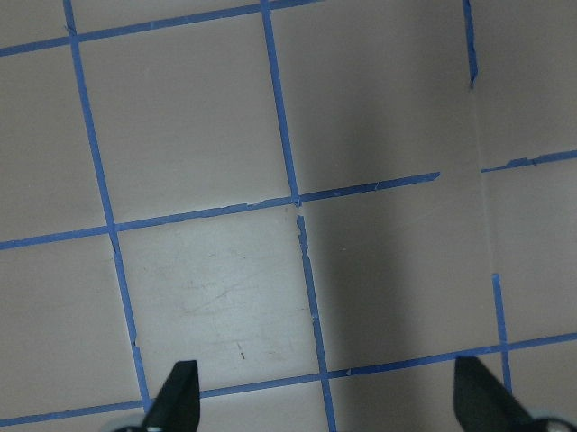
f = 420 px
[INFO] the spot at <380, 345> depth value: 55.1 cm.
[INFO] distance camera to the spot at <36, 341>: 55.0 cm.
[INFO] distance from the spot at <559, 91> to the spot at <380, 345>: 39.3 cm.
